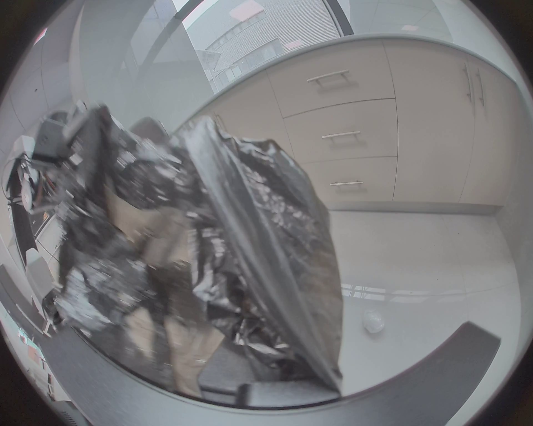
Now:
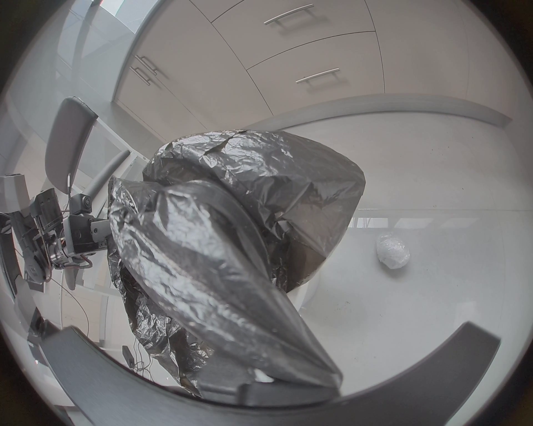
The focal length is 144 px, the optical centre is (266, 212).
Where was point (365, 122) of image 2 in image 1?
[373, 220]
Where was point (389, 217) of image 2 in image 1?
[376, 298]
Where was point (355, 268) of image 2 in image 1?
[347, 330]
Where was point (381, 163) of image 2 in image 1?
[378, 257]
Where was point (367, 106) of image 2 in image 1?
[377, 207]
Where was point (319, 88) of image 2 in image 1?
[345, 191]
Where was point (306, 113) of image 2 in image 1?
[330, 204]
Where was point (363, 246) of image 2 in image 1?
[354, 316]
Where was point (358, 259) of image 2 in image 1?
[350, 324]
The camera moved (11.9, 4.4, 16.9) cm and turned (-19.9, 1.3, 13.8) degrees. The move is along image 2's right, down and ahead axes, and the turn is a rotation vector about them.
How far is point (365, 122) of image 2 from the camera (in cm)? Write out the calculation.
In image 1: (373, 220)
Lens distortion: too large to triangulate
Depth ≈ 44.4 cm
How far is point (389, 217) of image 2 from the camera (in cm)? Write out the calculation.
In image 1: (376, 298)
Lens distortion: too large to triangulate
Depth ≈ 28.9 cm
